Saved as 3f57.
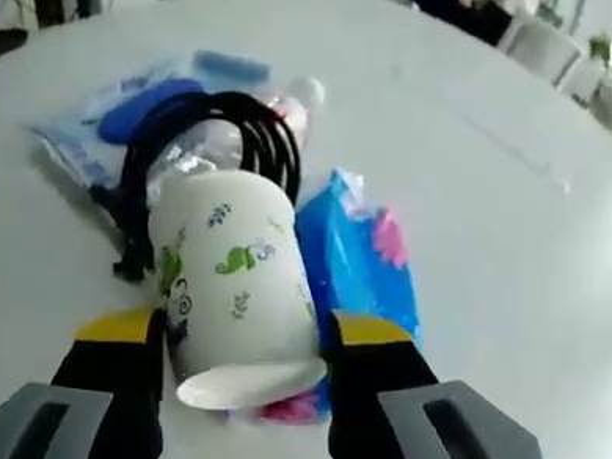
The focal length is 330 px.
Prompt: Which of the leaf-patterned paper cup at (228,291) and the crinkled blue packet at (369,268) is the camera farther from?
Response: the crinkled blue packet

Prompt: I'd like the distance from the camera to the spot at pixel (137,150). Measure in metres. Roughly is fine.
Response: approximately 0.17 meters

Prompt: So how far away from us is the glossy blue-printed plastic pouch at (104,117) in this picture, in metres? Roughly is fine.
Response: approximately 0.23 meters

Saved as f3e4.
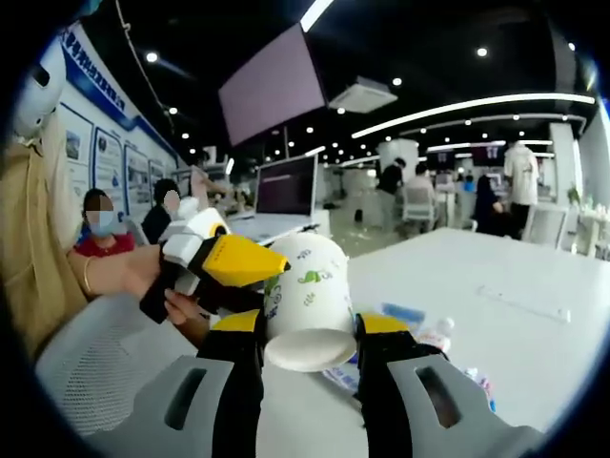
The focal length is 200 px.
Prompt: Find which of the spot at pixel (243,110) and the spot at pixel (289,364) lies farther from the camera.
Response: the spot at pixel (243,110)

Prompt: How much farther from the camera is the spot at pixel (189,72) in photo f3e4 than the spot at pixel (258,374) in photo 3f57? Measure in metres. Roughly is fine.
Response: 1.67 meters

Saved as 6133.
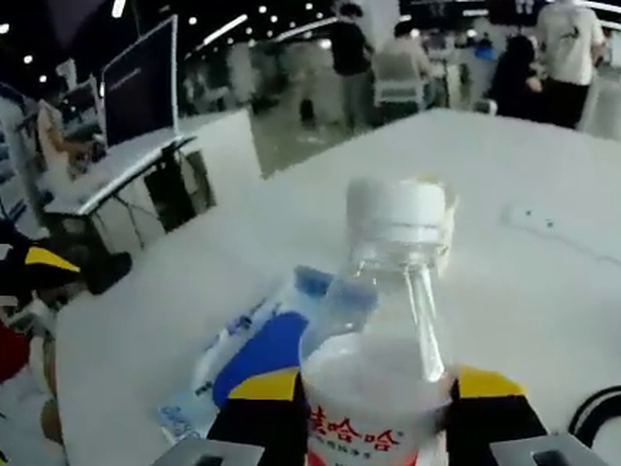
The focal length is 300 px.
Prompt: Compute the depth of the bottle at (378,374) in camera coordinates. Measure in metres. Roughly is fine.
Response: approximately 0.08 meters

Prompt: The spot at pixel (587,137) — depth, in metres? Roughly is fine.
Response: approximately 0.53 meters

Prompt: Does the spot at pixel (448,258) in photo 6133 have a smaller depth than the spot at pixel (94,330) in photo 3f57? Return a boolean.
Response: false

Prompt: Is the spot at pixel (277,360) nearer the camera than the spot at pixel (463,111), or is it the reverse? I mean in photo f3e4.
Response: the spot at pixel (277,360)

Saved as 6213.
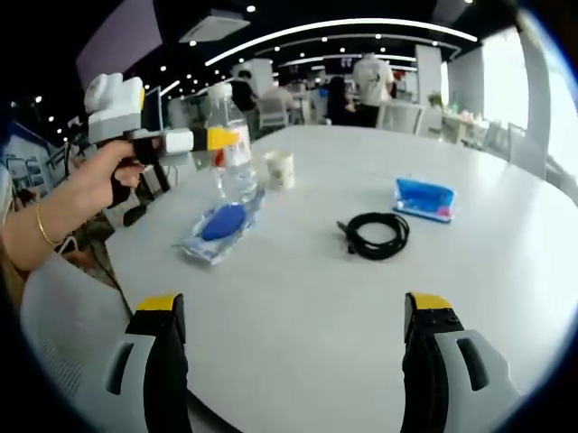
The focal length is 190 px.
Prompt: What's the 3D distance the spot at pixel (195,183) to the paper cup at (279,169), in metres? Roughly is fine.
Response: approximately 0.33 meters

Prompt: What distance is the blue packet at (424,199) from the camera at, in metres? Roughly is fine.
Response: approximately 0.32 meters

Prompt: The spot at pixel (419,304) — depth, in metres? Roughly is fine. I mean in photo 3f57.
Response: approximately 0.20 meters

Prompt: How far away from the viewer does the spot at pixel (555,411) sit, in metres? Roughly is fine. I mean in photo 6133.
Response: approximately 0.13 meters

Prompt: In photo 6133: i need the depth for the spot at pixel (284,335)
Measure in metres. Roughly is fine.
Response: approximately 0.25 meters

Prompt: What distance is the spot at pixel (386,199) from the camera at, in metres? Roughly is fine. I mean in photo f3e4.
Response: approximately 3.59 meters

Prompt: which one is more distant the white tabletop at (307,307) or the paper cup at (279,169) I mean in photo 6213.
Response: the paper cup

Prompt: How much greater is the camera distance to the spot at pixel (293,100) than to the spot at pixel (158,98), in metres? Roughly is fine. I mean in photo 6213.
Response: approximately 2.57 meters

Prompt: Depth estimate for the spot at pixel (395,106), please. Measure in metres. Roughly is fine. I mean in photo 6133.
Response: approximately 2.68 meters

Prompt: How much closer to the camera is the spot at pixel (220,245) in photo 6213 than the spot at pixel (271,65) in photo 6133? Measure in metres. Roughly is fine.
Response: 3.99 meters

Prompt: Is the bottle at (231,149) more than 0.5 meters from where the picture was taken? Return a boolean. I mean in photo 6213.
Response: false

